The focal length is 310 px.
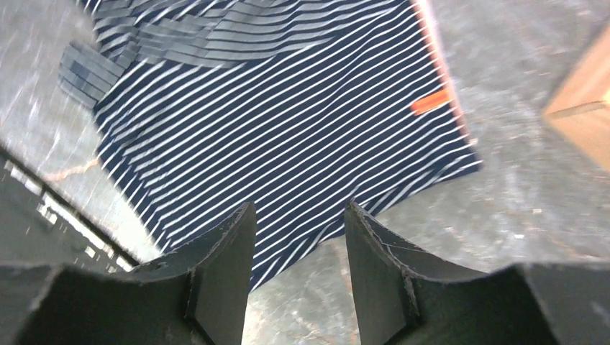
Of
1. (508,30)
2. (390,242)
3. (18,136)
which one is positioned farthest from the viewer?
(508,30)

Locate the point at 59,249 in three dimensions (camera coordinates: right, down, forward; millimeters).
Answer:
(-166, 52, 210)

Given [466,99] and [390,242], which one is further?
[466,99]

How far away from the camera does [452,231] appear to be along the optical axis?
0.755ft

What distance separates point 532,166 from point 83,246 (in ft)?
1.093

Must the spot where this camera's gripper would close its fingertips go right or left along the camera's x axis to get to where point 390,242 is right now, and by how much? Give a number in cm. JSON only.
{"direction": "right", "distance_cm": 2.8}

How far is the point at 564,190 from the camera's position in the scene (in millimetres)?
238

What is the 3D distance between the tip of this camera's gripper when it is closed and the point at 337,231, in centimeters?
8.2

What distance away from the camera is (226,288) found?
0.090 meters

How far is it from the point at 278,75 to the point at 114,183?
0.137 meters

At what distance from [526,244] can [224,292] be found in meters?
0.241

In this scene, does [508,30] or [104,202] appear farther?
[508,30]

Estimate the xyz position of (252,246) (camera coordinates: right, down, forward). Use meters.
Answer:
(-0.022, 0.031, 0.133)

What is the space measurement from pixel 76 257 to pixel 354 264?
0.649 feet

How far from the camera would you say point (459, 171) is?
9.14 inches

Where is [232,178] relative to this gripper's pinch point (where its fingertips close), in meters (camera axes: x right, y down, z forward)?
(-0.048, -0.013, 0.069)

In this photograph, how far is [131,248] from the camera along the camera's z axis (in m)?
0.213

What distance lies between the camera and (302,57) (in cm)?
22.7

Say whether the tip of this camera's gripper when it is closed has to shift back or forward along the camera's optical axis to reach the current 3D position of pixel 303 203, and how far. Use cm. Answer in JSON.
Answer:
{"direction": "forward", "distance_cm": 7.3}

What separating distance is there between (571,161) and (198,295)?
0.955 feet

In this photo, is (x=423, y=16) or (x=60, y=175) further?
(x=423, y=16)

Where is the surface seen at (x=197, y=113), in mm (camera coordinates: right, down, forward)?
(-75, -43, 219)

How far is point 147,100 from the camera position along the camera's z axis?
21.7cm

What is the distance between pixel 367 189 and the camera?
0.741 ft

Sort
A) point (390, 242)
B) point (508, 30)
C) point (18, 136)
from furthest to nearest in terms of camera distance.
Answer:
point (508, 30) → point (18, 136) → point (390, 242)

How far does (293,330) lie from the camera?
218mm

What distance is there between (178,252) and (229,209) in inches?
5.20
